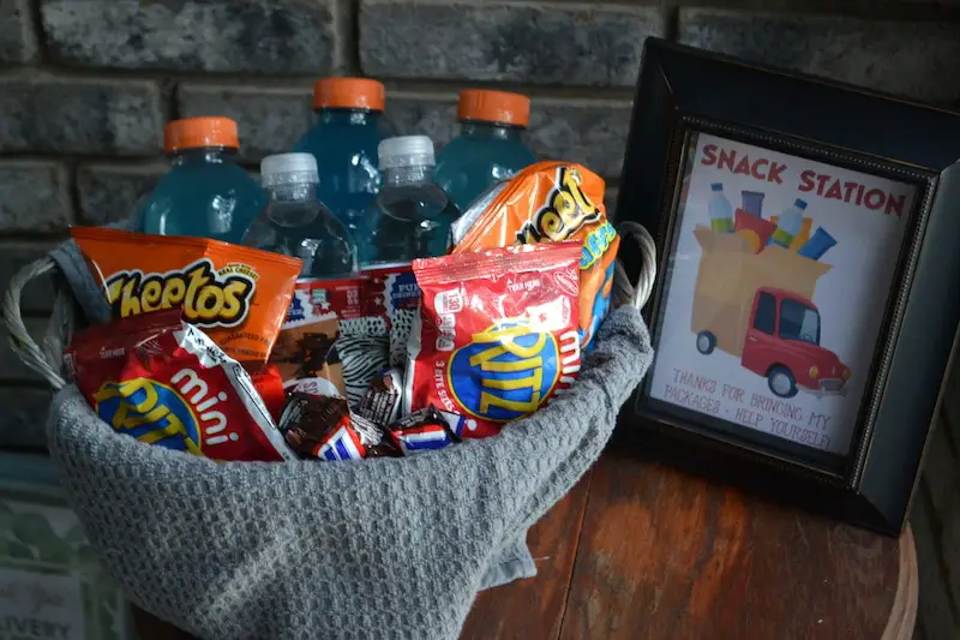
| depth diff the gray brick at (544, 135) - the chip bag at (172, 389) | 11.5 inches |
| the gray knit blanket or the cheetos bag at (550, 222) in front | the gray knit blanket |
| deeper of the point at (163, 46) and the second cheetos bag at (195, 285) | the point at (163, 46) |
